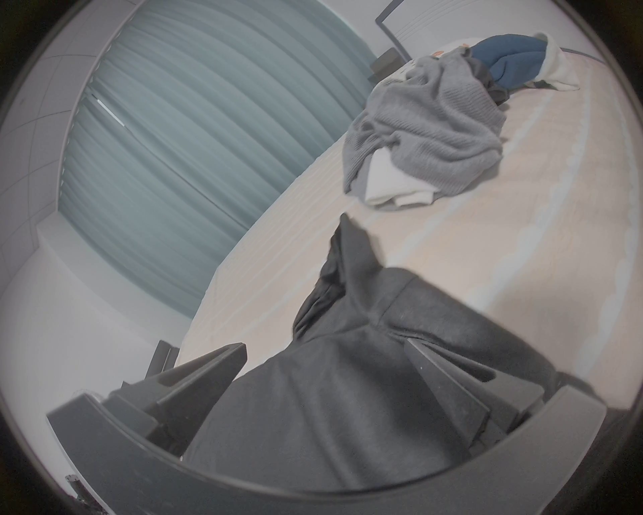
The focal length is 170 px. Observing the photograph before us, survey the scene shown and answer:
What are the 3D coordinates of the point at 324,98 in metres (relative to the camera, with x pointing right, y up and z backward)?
(0.023, 1.116, -0.951)

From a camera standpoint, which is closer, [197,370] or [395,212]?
[197,370]

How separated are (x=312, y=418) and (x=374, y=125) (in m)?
0.320

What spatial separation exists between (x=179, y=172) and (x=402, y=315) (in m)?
1.674

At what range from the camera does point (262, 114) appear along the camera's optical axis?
95.5 centimetres

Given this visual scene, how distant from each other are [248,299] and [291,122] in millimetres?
1235

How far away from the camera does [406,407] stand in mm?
72

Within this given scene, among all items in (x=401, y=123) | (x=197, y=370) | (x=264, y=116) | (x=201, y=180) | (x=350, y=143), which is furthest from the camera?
(x=201, y=180)

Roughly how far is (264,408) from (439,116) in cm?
33.6

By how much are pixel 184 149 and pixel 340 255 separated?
155.5 cm

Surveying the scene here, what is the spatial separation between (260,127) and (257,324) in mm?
1305

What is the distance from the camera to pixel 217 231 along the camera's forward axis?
54.61 inches

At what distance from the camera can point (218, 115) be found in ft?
2.931

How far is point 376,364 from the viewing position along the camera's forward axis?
0.100 m

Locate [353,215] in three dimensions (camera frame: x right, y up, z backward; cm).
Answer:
(4.8, 6.4, -25.4)

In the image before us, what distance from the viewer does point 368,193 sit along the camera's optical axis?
19.6 centimetres

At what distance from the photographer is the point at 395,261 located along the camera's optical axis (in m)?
0.152

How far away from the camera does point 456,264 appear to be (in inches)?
4.27

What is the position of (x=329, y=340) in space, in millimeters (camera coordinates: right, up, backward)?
(7, -69, -139)

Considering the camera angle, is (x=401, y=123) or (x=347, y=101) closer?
(x=401, y=123)

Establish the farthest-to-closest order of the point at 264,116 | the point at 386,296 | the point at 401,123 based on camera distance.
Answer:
the point at 264,116
the point at 401,123
the point at 386,296

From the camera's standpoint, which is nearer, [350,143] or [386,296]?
[386,296]

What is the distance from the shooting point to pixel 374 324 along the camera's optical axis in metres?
0.119
